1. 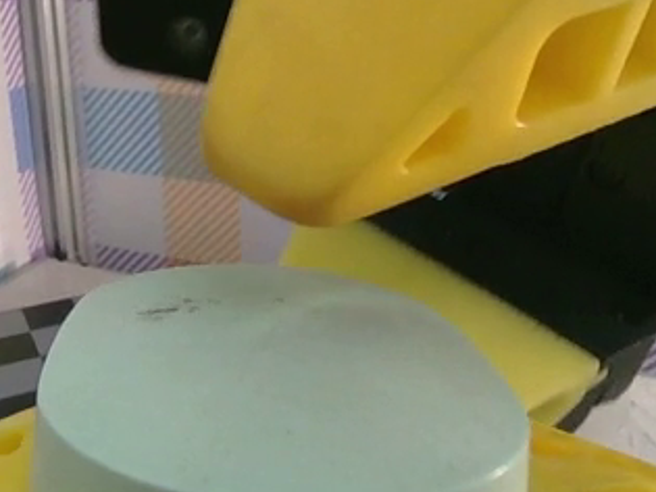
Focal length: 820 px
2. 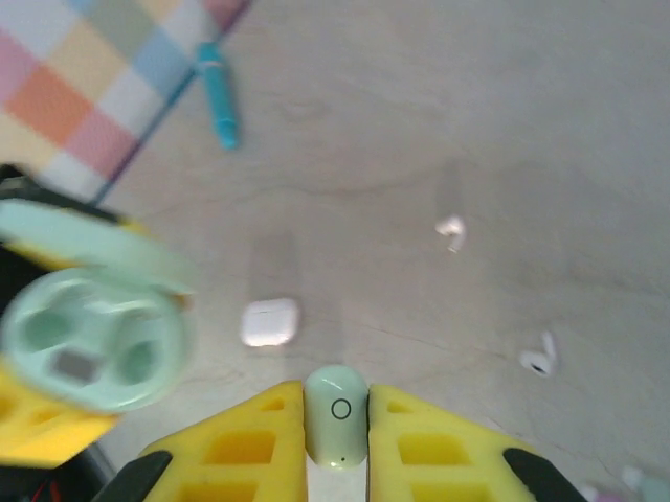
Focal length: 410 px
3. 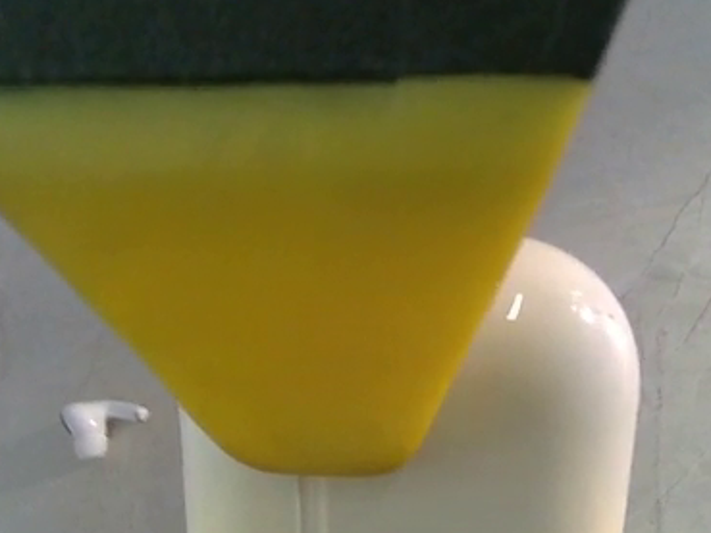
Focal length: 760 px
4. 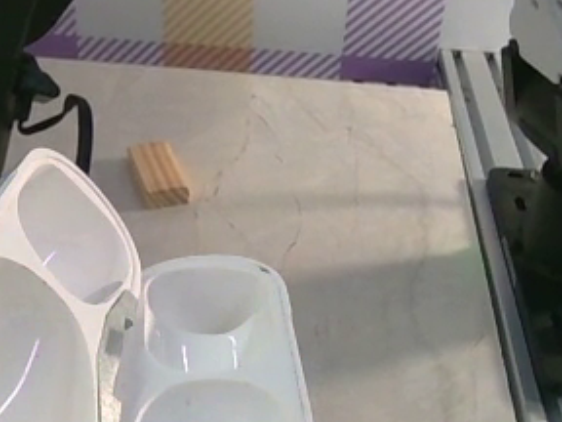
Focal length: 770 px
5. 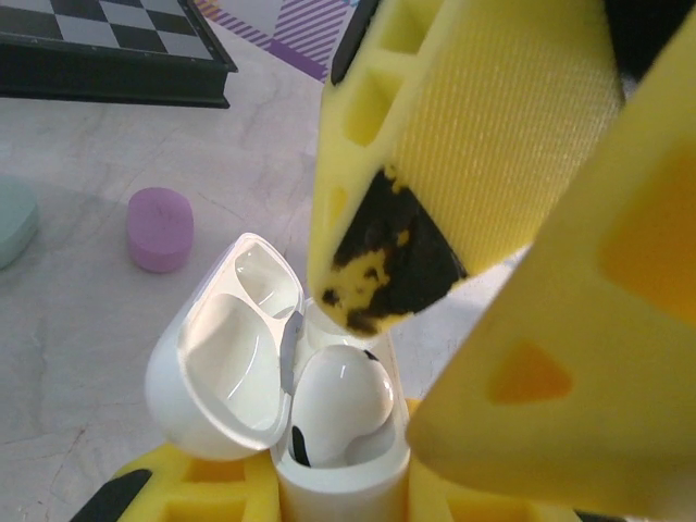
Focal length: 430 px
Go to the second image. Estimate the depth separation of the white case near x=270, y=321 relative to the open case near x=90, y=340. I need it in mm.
About 258mm.
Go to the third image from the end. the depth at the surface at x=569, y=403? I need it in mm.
Depth: 62mm.
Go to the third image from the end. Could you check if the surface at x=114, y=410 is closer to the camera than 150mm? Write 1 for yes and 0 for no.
0
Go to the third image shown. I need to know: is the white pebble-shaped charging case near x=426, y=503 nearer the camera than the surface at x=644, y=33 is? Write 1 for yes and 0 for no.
1
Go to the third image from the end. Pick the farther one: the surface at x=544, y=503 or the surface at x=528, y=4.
The farther one is the surface at x=544, y=503.
